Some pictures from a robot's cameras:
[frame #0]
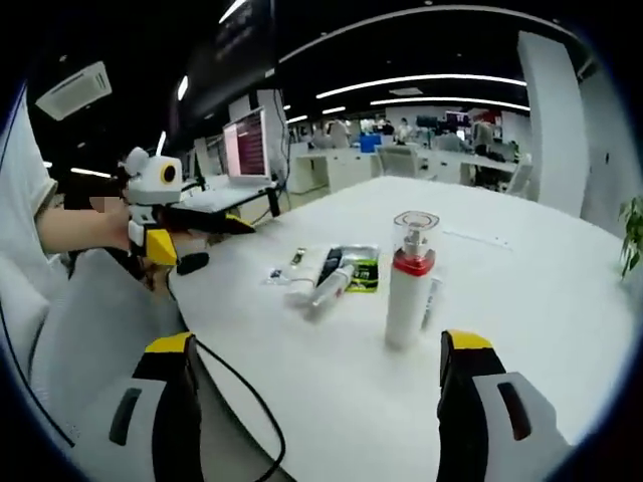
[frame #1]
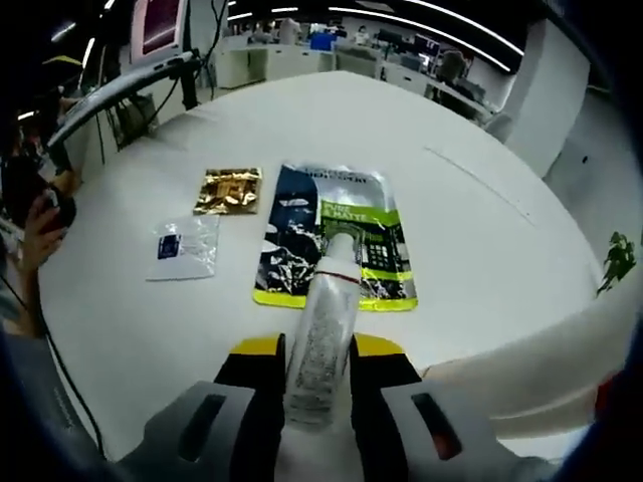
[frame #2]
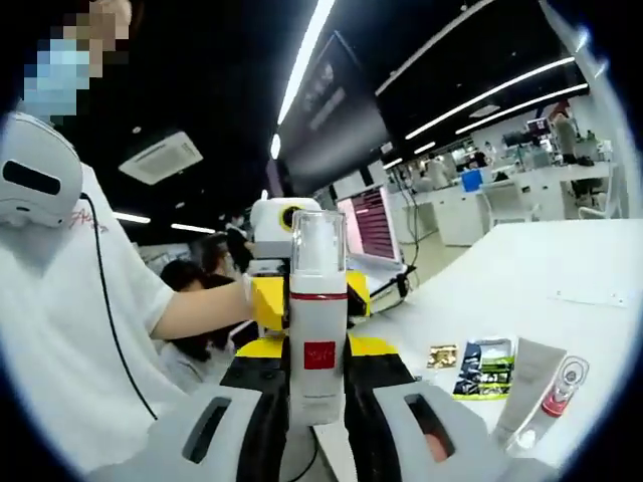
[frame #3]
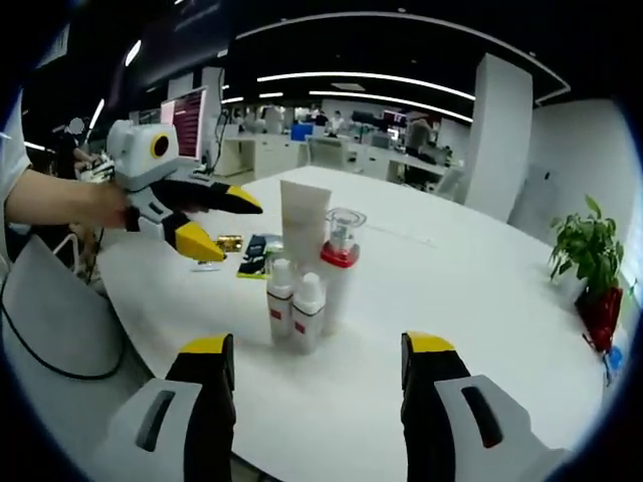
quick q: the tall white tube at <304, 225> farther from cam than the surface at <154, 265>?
Nope.

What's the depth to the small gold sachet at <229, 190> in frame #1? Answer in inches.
~7.6 inches.

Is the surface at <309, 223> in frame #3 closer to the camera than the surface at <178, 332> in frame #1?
Nope.

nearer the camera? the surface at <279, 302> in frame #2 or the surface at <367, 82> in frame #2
The surface at <279, 302> in frame #2.

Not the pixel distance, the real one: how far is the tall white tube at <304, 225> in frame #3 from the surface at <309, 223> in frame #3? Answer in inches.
~0.3 inches.

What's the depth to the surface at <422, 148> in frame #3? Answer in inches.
~124.2 inches.

